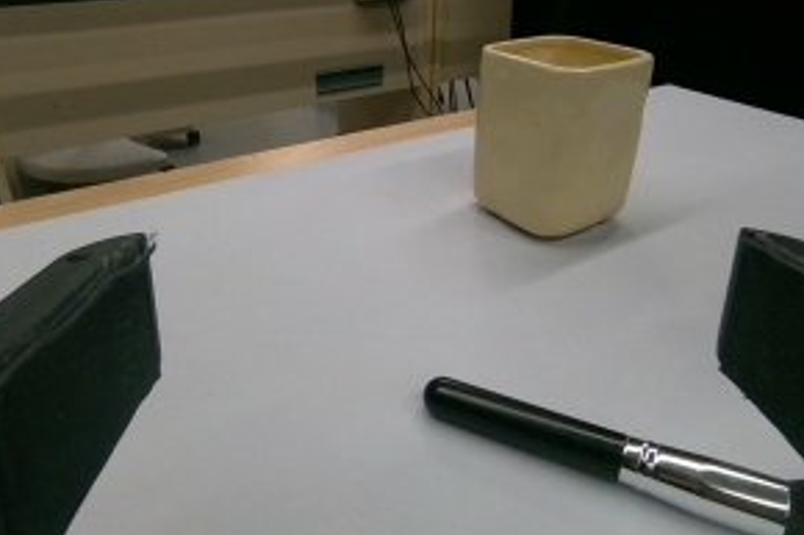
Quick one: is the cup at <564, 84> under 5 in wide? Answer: Yes.
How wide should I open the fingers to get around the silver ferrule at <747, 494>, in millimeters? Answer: About 18 mm.
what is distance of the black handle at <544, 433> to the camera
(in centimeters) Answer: About 22.8 cm.
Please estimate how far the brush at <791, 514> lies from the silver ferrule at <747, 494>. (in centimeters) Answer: About 1.3 cm.
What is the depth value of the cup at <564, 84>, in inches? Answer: About 13.0 in.
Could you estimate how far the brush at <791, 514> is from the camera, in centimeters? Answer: About 19.2 cm.
